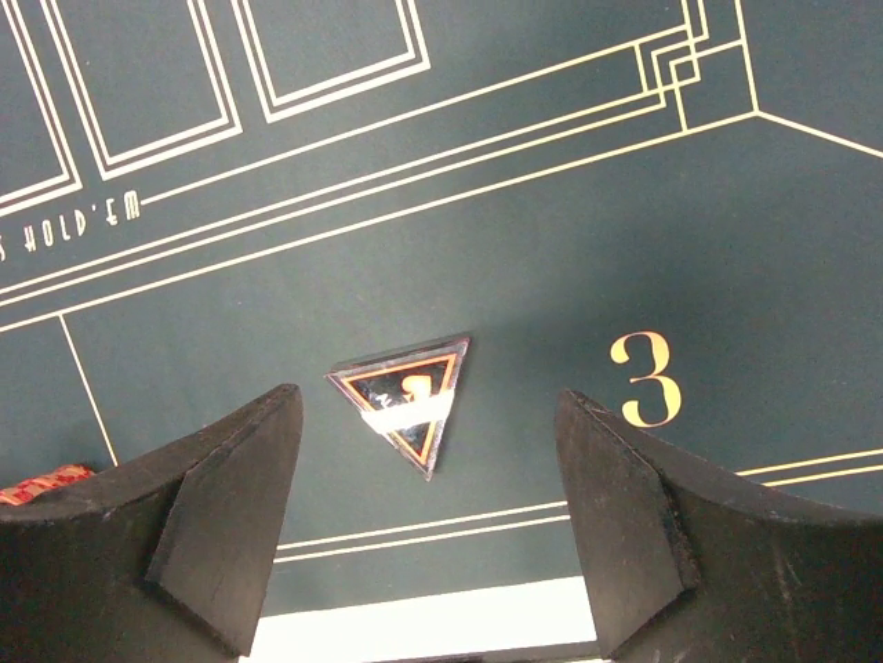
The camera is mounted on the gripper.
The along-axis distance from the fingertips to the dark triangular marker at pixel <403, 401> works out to 6 cm.
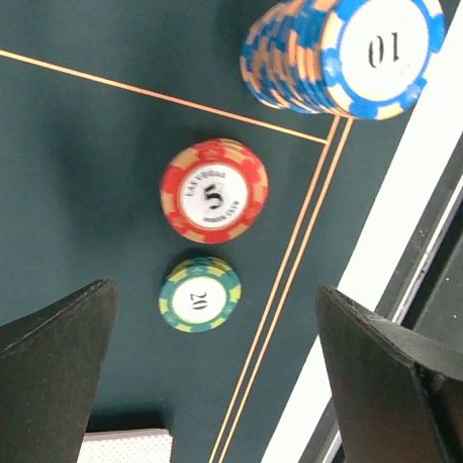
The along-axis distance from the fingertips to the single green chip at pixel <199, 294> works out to 3 cm.
